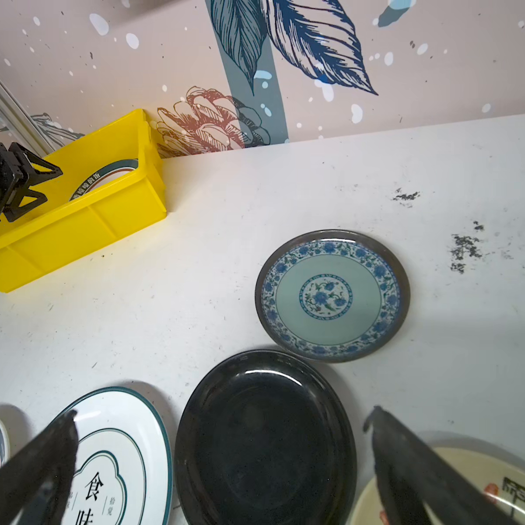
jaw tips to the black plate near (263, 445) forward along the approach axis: 0.10 m.
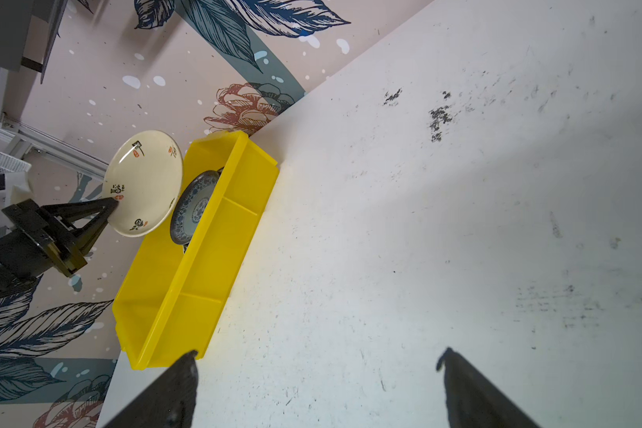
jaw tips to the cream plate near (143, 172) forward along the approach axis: 0.34 m.
